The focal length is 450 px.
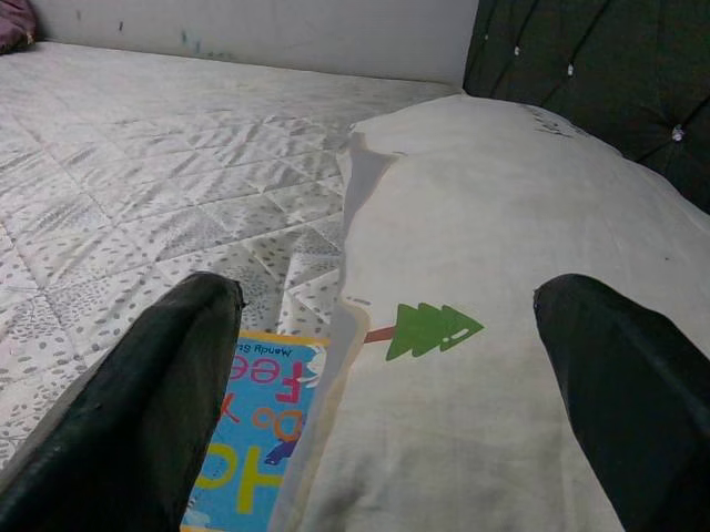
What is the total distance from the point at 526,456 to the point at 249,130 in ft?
2.592

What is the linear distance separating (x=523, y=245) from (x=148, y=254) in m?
0.392

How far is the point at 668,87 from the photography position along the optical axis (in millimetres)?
465

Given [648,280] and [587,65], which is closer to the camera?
[648,280]

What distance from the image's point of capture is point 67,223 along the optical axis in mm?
522

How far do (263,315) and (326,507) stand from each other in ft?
0.810

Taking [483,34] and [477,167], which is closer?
[477,167]

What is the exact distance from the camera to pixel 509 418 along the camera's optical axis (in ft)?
0.638

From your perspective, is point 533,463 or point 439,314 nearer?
point 533,463

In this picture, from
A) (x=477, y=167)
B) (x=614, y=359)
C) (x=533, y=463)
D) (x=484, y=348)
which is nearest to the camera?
(x=614, y=359)

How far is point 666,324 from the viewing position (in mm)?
74

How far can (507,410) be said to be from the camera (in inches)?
7.71

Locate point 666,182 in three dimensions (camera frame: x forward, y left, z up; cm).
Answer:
(38.2, -26.2, 6.6)

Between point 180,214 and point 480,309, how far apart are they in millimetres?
445

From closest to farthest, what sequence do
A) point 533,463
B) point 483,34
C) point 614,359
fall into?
1. point 614,359
2. point 533,463
3. point 483,34

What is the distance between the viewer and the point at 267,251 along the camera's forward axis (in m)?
0.522

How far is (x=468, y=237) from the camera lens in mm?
279

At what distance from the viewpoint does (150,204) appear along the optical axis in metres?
0.578

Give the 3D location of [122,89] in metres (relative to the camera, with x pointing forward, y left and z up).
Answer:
(1.003, 0.519, 0.382)

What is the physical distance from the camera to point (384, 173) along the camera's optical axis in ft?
1.267

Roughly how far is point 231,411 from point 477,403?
0.203m

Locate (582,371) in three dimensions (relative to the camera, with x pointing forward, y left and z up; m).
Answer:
(0.086, -0.043, -0.021)

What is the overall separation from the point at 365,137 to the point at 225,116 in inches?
19.50
